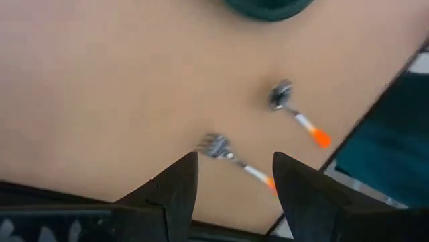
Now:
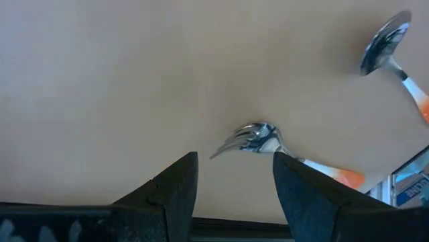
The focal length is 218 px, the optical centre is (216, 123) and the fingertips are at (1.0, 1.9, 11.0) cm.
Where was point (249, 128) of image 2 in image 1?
[210, 138]
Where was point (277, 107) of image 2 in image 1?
[226, 125]
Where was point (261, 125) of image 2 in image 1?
[217, 136]
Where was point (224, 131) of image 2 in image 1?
[192, 139]
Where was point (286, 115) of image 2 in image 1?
[231, 130]
